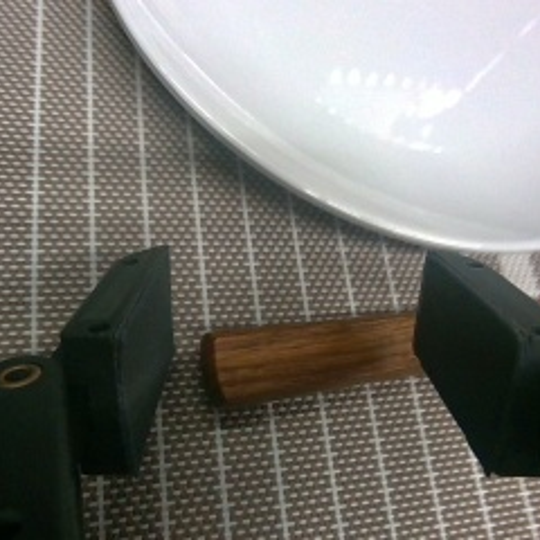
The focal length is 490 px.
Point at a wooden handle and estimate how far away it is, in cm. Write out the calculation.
Position in the image: (304, 358)
Edges: (307, 323), (313, 390)
Span in pixels = √((313 - 307)² + (390 - 323)²) = 67 px
Actual span ≈ 1.5 cm
Depth = focal length × actual span / span in pixels = 490 × 1.5 / 67 = 11.0 cm
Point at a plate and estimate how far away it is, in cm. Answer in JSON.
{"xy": [403, 111], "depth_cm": 14.9}
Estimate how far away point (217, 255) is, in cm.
12.1
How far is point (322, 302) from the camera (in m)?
0.12
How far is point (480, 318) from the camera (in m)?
0.08
